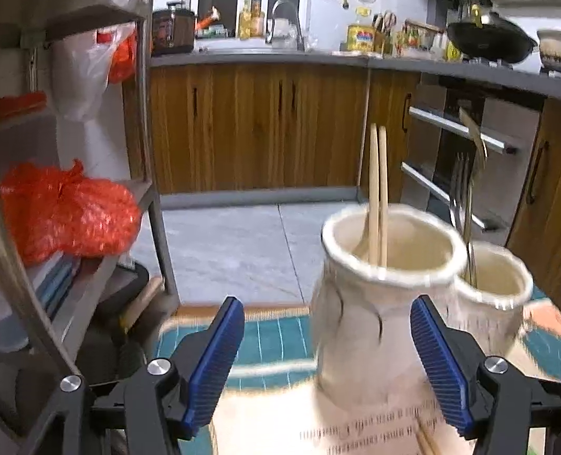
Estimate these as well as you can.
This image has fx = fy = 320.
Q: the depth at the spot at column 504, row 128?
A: About 61.9 centimetres.
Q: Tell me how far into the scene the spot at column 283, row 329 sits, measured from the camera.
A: The depth is 28.1 centimetres.
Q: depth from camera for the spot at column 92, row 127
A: That's 107.0 centimetres.
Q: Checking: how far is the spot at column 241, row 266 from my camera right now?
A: About 126.4 centimetres from the camera.
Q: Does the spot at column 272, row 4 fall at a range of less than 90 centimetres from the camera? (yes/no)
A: No
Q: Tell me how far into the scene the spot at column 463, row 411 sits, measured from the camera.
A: 5.8 centimetres.
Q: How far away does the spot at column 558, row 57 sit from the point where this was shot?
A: The camera is 53.5 centimetres from the spot at column 558, row 57.
